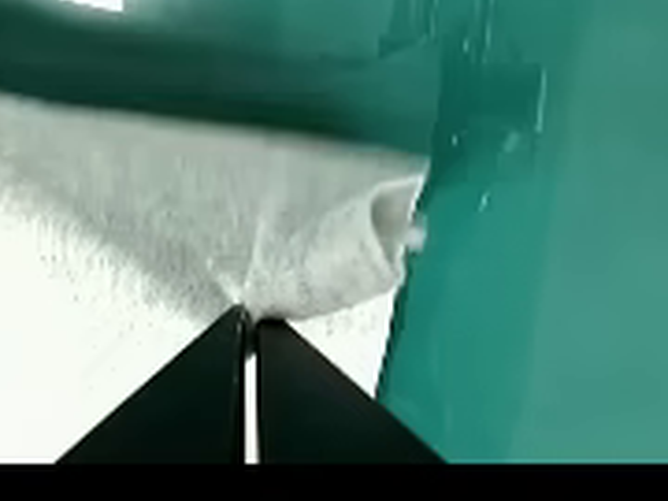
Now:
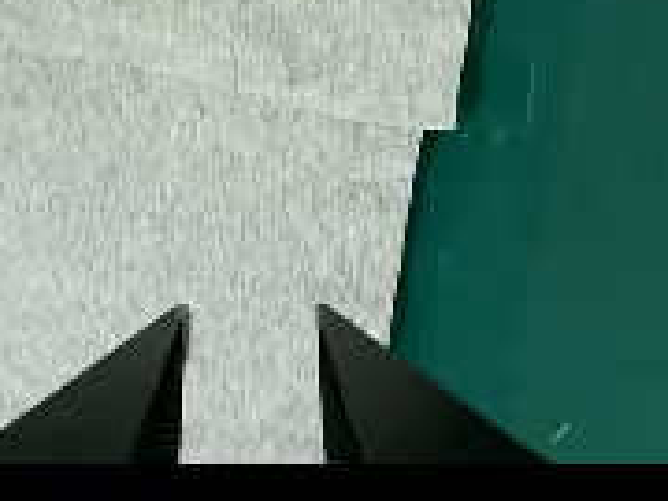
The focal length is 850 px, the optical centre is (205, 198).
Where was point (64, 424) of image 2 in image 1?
on the gripper
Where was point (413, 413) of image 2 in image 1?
on the gripper
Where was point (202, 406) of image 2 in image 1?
out of view
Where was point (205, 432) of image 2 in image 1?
out of view
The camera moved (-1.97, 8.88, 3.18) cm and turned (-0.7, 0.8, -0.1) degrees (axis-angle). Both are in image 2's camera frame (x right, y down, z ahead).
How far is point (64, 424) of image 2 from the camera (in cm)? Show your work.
In image 1: it moves with the camera, so can't triangulate
Estimated depth ~ 11.3 cm
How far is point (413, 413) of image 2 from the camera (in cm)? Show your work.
In image 1: it moves with the camera, so can't triangulate
Estimated depth ~ 11.7 cm
